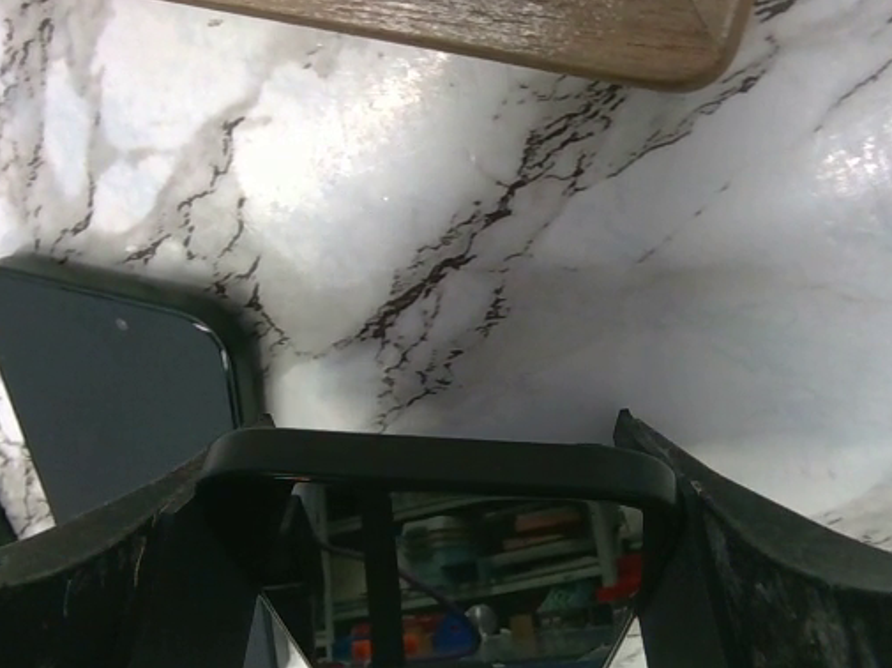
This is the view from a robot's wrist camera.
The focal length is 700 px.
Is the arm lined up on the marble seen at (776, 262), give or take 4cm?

No

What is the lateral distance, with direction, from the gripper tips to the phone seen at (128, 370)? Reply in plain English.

To be in line with the phone seen at (128, 370), the fingertips should slide 7.7cm to the left.

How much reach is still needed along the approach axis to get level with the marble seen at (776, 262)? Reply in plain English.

To be level with the marble seen at (776, 262), the gripper must still advance 1.0cm.

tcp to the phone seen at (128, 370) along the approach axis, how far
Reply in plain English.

To be level with the phone seen at (128, 370), the gripper must still advance 2.2cm.

